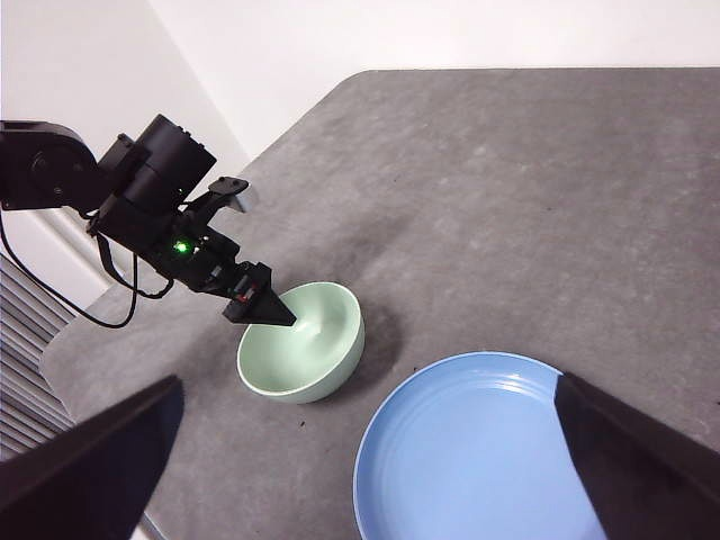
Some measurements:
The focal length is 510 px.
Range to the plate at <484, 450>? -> 40.5 centimetres
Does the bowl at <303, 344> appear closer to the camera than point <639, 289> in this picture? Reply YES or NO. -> NO
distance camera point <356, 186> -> 74.5 centimetres
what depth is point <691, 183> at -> 51.4 centimetres
